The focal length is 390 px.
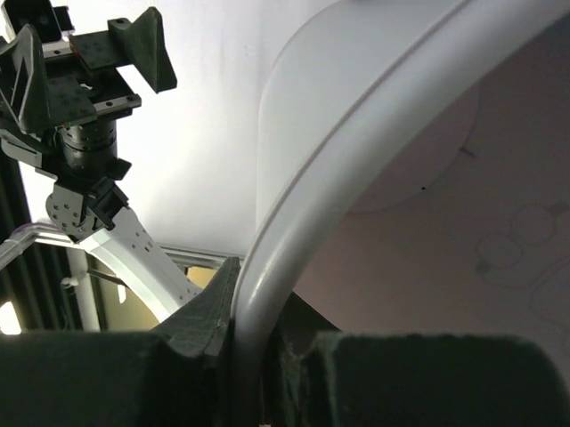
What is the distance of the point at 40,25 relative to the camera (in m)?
0.35

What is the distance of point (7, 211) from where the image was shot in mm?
2064

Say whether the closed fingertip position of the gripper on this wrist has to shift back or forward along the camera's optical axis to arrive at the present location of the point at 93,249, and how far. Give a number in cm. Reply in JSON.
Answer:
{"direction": "forward", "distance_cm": 30.4}

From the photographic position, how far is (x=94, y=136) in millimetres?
376

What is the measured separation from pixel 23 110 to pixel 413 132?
1.033 ft

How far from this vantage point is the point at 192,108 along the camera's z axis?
71.1 centimetres

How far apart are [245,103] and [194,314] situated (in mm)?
650

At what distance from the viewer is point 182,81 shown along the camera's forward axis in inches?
27.13

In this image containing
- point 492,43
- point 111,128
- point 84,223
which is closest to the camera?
point 492,43

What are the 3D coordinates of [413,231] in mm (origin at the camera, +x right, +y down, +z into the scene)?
(65, 9, 201)

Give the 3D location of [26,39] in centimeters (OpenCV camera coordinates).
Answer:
(-18.2, -12.3, 25.5)

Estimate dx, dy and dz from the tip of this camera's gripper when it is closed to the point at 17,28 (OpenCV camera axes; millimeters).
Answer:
(-242, -198, 197)

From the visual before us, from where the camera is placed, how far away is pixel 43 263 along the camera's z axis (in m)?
2.35

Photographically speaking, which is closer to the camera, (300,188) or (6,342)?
(6,342)

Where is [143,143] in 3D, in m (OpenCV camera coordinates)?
(-0.286, -0.141, 0.758)

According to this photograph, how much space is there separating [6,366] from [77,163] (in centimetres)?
42.9

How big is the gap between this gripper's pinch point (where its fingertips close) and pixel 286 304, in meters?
0.06

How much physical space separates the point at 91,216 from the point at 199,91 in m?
0.36

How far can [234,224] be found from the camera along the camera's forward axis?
827 mm

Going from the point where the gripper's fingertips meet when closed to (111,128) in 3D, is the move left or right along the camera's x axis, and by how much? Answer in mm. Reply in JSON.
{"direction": "left", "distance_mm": 165}

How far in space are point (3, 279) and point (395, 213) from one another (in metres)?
2.59

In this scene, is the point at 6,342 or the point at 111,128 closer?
the point at 6,342

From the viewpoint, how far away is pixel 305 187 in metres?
0.07

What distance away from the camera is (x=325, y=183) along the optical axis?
0.232ft

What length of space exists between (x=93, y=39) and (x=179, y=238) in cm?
55.7

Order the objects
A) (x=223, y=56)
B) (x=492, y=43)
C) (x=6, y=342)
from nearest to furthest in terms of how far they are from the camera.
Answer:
(x=6, y=342) → (x=492, y=43) → (x=223, y=56)

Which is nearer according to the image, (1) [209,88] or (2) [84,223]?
(2) [84,223]
